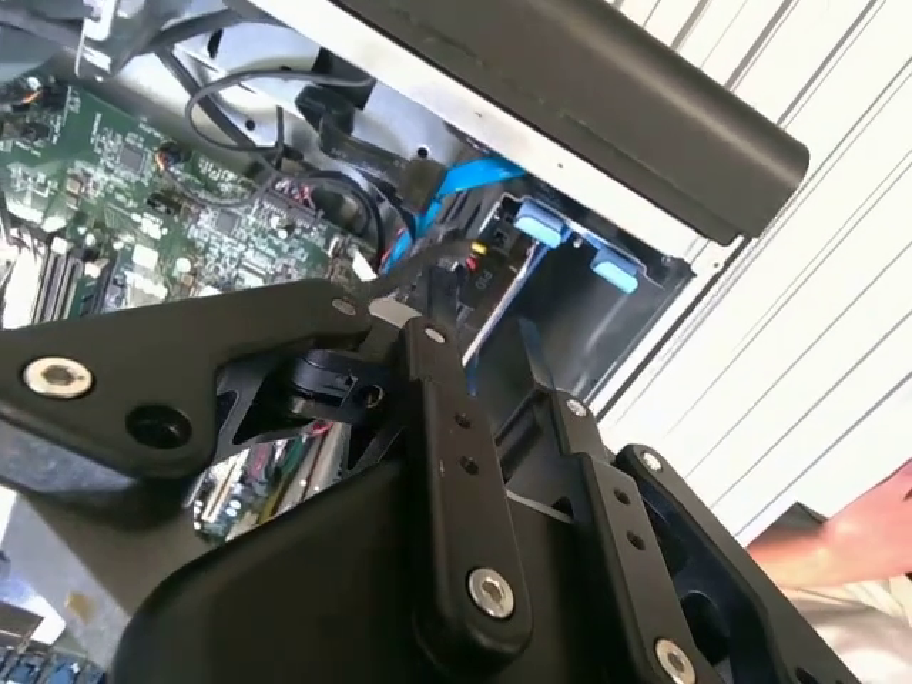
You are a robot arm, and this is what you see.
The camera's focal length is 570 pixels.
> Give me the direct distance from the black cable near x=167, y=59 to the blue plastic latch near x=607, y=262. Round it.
They're about 10 inches apart.
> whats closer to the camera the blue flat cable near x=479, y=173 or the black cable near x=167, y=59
The blue flat cable is closer to the camera.
